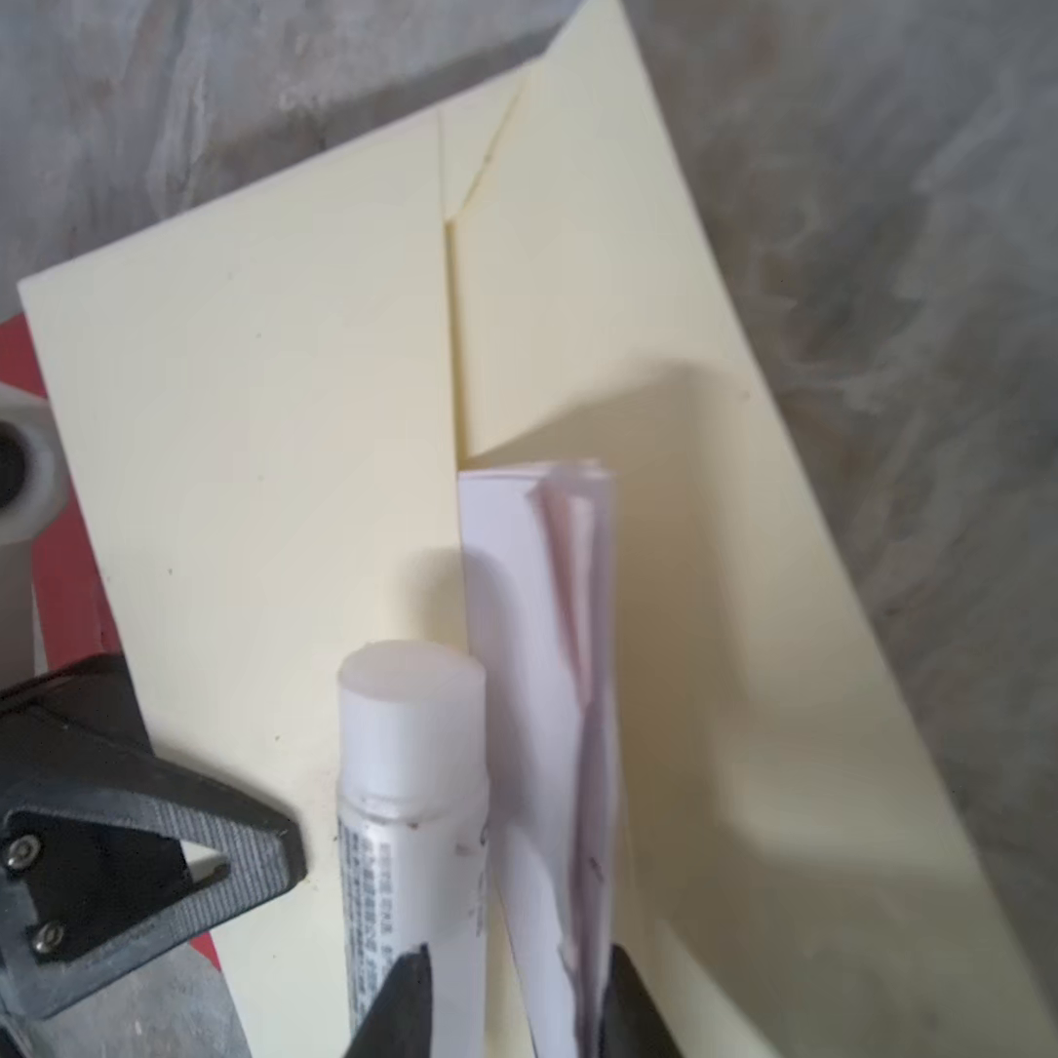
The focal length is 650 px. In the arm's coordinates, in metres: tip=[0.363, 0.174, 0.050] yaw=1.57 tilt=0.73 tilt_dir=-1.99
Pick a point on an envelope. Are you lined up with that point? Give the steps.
Envelope: at (253, 439)
Where the gripper would land if lowered vertically: (490, 987)
Offset right in the image ≈ -0.064 m
Offset up in the image ≈ 0.073 m
Image right, in the arm's axes = (cos(yaw), sin(yaw)) = (cos(1.57), sin(1.57)) = (0.001, 1.000)
Image up, in the arm's axes = (-sin(yaw), cos(yaw)) = (-1.000, 0.001)
Move = offset right · image right + offset up · image up = -0.064 · (0.001, 1.000) + 0.073 · (-1.000, 0.001) = (-0.073, -0.064) m
New position = tip + move = (0.363, 0.174) + (-0.073, -0.064) = (0.290, 0.110) m
Length of the move = √((-0.073)² + (-0.064)²) = 0.097 m
Lined up (within 0.02 m)? 0.097 ≥ 0.02, so no
